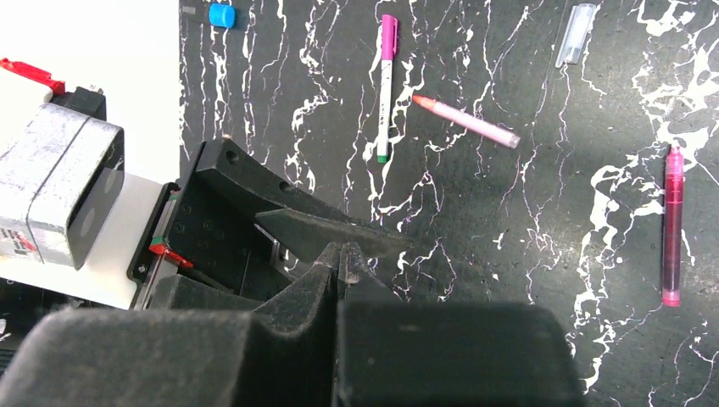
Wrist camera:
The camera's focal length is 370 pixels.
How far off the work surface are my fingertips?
I'd estimate 22.4 centimeters.
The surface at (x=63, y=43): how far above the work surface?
Its height is 13.2 centimeters.
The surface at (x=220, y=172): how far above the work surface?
It's 23.3 centimeters up.
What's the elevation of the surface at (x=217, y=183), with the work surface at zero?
Its height is 23.1 centimeters.
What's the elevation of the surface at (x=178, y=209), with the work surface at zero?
Its height is 25.2 centimeters.
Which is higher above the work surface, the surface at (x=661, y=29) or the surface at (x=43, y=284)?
The surface at (x=43, y=284) is higher.
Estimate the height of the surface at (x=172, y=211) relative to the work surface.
Its height is 25.3 centimeters.
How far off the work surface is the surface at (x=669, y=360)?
It's 0.0 centimeters up.
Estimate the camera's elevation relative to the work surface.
The camera is at 34.0 centimeters.
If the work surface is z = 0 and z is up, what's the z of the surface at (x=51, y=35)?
It's 14.3 centimeters up.
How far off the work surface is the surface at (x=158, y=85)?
Its height is 1.6 centimeters.
